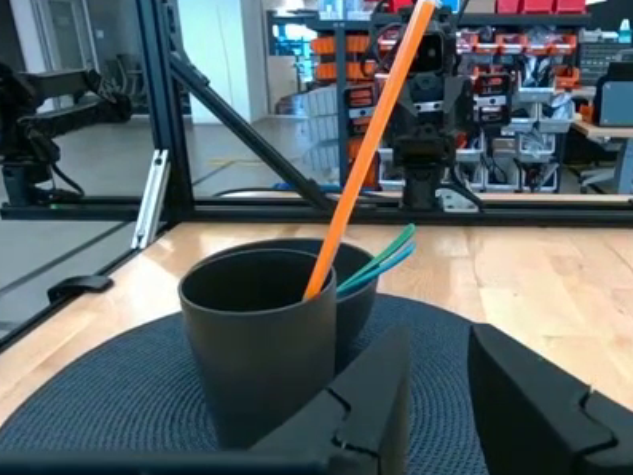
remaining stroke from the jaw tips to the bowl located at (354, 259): 32.2 centimetres
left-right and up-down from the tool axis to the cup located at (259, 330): left 6.6 centimetres and down 5.5 centimetres
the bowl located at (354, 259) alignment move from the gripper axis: left 3.8 centimetres and down 10.3 centimetres
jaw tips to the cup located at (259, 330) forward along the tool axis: 10.6 centimetres
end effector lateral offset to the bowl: left 3.8 centimetres
